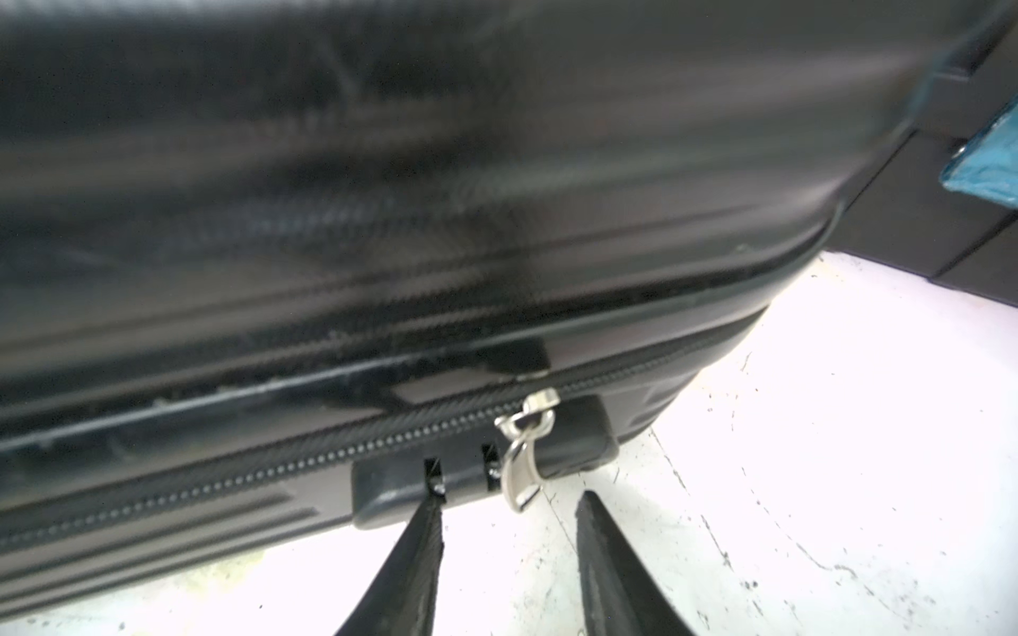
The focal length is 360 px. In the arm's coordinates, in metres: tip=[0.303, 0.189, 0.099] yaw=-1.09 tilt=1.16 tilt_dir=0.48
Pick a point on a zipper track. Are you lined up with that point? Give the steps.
Zipper track: pixel (114, 504)
Where the gripper would land if it went straight down: (504, 562)
Error right in the picture: about -0.086 m
Error up in the picture: about -0.003 m
Picture right, in the arm's axes = (cos(yaw), sin(yaw)) = (cos(-1.09), sin(-1.09)) = (0.462, -0.887)
Picture up, in the arm's axes = (-sin(yaw), cos(yaw)) = (0.887, 0.462)
Move = error right * picture right + error up * picture up = -0.086 * (0.462, -0.887) + (-0.003) * (0.887, 0.462) = (-0.042, 0.075) m
New position = tip + move = (0.303, 0.189) + (-0.042, 0.075) = (0.261, 0.264) m
Length of the move = sqrt((-0.042)^2 + 0.075^2) = 0.086 m
Lined up (within 0.02 m)? 0.086 >= 0.02, so no
